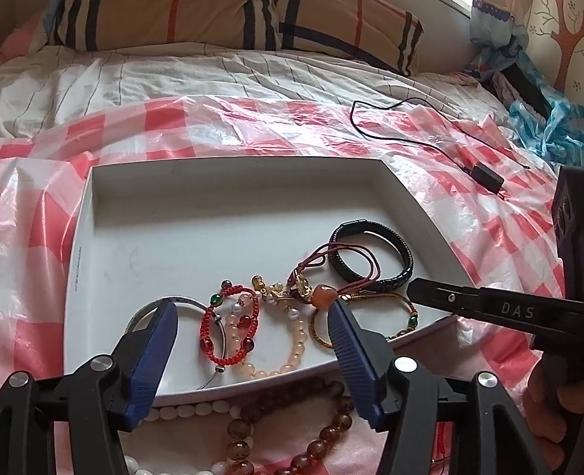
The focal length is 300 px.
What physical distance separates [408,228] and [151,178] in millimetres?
243

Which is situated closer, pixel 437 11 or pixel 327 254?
pixel 327 254

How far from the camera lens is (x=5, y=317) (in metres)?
0.119

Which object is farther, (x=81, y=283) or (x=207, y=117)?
(x=207, y=117)

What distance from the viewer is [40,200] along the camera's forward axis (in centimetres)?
17.6

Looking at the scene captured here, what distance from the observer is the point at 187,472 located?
11.2 centimetres

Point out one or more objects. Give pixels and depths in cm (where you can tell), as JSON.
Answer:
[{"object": "red braided bracelet", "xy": [223, 335]}, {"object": "white tray", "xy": [81, 251], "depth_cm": 16.4}, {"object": "pale bead bracelet", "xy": [294, 349]}, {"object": "brown bead bracelet", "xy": [292, 439]}, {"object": "gold bracelet", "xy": [379, 303]}, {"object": "silver bangle", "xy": [154, 304]}]

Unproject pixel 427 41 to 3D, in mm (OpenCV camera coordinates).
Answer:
(602, -795, 974)

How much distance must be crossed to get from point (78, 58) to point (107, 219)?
2.150ft

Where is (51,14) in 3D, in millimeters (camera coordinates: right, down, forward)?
(-611, -597, 431)

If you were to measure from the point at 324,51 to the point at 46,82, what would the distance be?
0.759 metres

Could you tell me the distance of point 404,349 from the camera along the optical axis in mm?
200

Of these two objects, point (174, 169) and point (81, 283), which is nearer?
point (81, 283)

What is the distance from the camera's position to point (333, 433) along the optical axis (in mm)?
141

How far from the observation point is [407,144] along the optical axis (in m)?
0.494

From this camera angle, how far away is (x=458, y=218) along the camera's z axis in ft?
1.044

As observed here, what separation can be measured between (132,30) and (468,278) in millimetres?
841

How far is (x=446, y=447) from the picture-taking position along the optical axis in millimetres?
145
